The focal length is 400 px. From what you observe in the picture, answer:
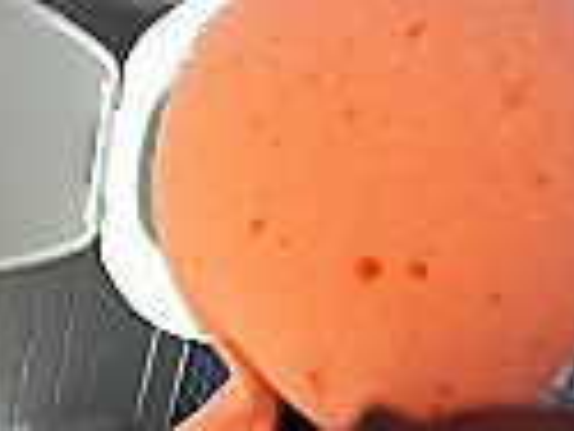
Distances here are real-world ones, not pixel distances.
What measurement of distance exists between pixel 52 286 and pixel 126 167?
0.473 m

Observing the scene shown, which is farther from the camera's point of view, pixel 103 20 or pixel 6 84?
pixel 103 20

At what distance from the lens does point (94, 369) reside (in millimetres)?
964

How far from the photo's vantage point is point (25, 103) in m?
0.519

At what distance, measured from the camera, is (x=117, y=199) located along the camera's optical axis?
54.9cm

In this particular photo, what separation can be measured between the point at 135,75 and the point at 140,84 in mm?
20

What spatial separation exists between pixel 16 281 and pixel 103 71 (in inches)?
19.88

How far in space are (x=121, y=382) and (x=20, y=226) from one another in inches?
26.49

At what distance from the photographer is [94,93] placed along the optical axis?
1.826 feet

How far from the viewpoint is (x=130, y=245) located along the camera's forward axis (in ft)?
1.685

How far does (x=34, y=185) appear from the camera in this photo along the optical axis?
53.2 centimetres

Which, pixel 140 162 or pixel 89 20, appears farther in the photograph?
pixel 89 20

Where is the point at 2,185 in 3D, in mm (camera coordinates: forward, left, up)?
(511, 387, 41)

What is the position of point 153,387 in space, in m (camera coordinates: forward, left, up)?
(1.099, 0.377, -0.488)

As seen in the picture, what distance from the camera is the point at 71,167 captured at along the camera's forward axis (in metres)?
0.553

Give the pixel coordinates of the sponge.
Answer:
(392, 194)

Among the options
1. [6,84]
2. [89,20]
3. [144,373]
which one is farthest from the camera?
[144,373]

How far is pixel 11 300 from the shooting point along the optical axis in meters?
0.777
